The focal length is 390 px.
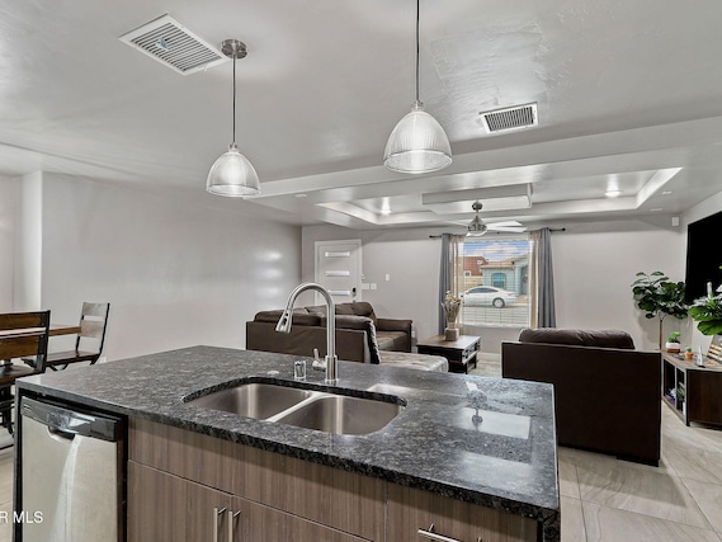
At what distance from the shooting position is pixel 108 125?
2.83 m

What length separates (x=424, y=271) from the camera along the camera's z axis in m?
7.19

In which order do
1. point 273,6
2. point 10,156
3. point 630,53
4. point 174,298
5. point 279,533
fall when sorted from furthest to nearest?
point 174,298
point 10,156
point 630,53
point 273,6
point 279,533

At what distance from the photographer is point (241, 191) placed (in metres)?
2.08

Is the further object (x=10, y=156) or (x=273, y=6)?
(x=10, y=156)

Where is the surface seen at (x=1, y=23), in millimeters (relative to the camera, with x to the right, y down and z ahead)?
(-1564, -1078, 1683)

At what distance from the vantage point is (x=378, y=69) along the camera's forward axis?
207cm

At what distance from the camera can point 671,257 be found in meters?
5.61

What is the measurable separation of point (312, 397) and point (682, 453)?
3227mm

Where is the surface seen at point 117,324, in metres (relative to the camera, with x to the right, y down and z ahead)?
(-2.92, 0.64, 4.64)

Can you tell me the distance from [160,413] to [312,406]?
0.54 meters

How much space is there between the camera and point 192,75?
2.16m

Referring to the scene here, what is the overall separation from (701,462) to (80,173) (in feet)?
20.1

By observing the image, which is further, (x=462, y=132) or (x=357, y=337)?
(x=357, y=337)

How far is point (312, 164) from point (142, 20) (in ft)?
7.09

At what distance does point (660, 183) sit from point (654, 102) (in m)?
2.07

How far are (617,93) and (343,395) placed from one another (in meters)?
2.35

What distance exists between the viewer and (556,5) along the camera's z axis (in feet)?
5.19

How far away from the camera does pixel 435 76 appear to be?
6.98 ft

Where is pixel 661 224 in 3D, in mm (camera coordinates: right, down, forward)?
(4404, -687, 5676)

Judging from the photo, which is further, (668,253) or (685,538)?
(668,253)

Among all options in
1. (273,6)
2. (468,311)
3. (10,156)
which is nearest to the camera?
(273,6)

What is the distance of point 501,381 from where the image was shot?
1640 millimetres
